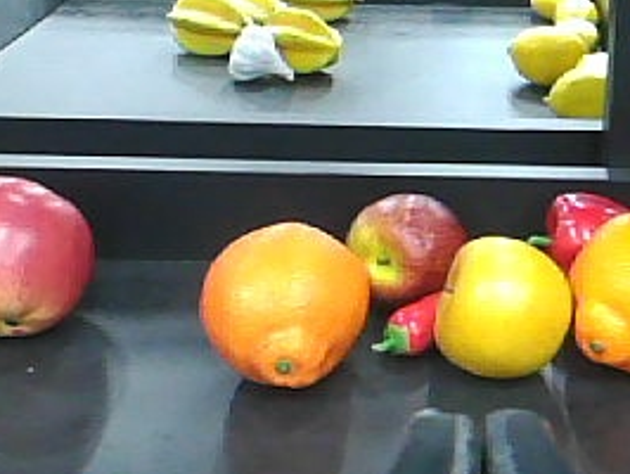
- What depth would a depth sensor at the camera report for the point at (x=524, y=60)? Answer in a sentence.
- The camera is separated from the point at (x=524, y=60) by 1.21 meters.
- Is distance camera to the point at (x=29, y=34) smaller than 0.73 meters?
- Nope.
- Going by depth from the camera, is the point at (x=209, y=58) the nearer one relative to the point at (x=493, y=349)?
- Nope.
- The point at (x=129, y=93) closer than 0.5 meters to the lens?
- Nope.
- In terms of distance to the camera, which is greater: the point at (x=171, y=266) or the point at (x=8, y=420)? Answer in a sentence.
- Looking at the point at (x=171, y=266) and the point at (x=8, y=420), the one further back is the point at (x=171, y=266).
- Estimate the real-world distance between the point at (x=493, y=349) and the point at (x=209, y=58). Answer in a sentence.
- A string stretched from the point at (x=493, y=349) to the point at (x=209, y=58) would measure 0.77 meters.
